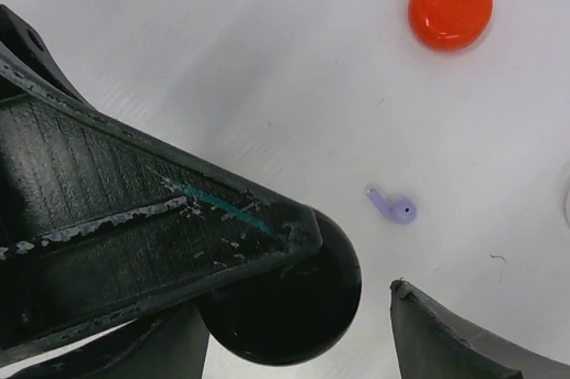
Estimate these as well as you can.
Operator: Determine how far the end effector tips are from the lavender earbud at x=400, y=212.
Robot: around 5.1 in
